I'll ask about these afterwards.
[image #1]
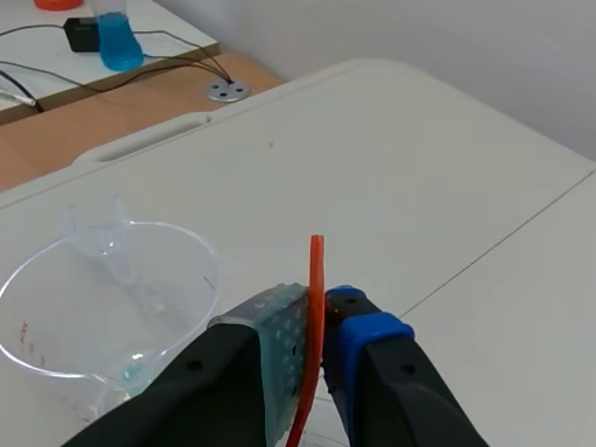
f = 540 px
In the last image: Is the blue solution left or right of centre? left
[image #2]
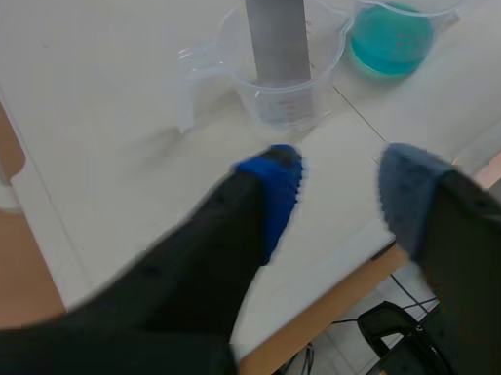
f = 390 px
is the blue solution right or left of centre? right
